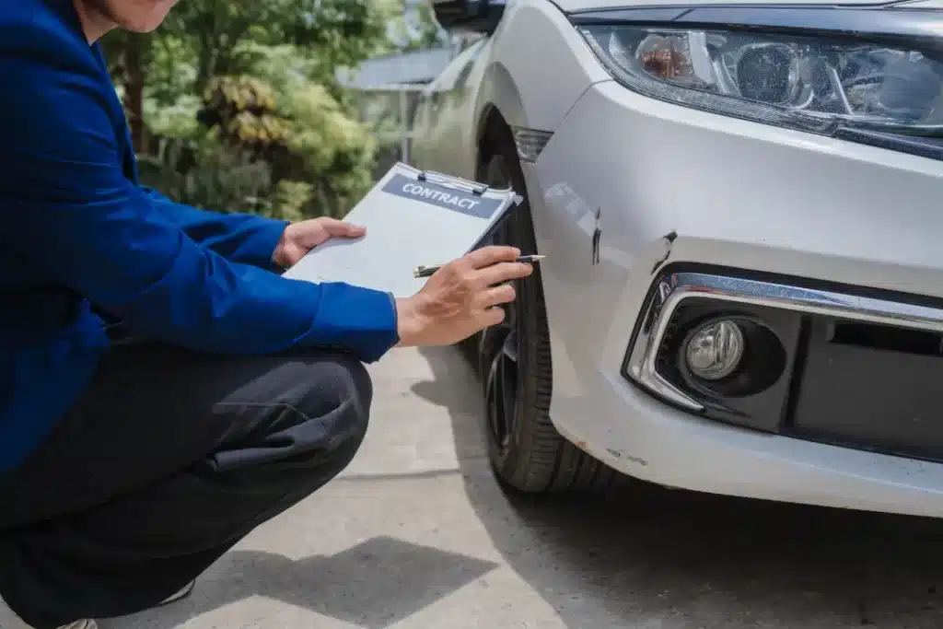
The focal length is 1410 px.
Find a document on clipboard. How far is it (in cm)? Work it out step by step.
Location: (406, 230)
Opposite edges: (287, 277), (512, 191)
Size in pixels = sqrt((512 - 287)^2 + (277 - 191)^2) = 241 px
Physical size ≈ 27.6 cm
Distance = focal length * physical size / size in pixels = 1410 * 27.6 / 241 = 161.5 cm
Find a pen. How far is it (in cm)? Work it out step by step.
Location: (436, 267)
Opposite edges: (413, 272), (546, 257)
Size in pixels = sqrt((546 - 413)^2 + (272 - 257)^2) = 134 px
Physical size ≈ 14.6 cm
Distance = focal length * physical size / size in pixels = 1410 * 14.6 / 134 = 153.6 cm
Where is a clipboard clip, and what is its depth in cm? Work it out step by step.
Location: (452, 182)
Opposite edges: (416, 173), (486, 191)
Size in pixels = sqrt((486 - 416)^2 + (191 - 173)^2) = 72 px
Physical size ≈ 8.6 cm
Distance = focal length * physical size / size in pixels = 1410 * 8.6 / 72 = 168.4 cm
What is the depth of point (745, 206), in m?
1.388
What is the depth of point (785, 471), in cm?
143.4
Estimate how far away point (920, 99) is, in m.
1.400
